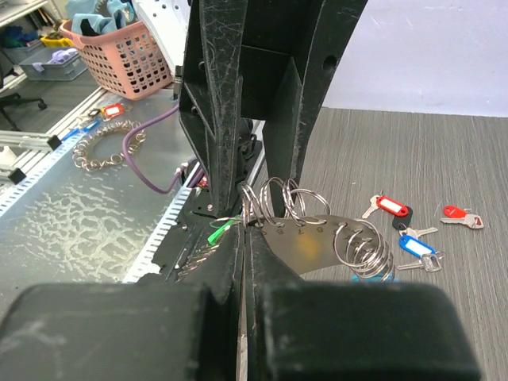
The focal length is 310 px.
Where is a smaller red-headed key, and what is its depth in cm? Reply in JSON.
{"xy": [385, 202], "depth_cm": 48.1}
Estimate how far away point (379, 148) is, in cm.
57.4
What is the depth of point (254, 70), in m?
0.18
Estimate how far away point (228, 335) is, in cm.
5.4
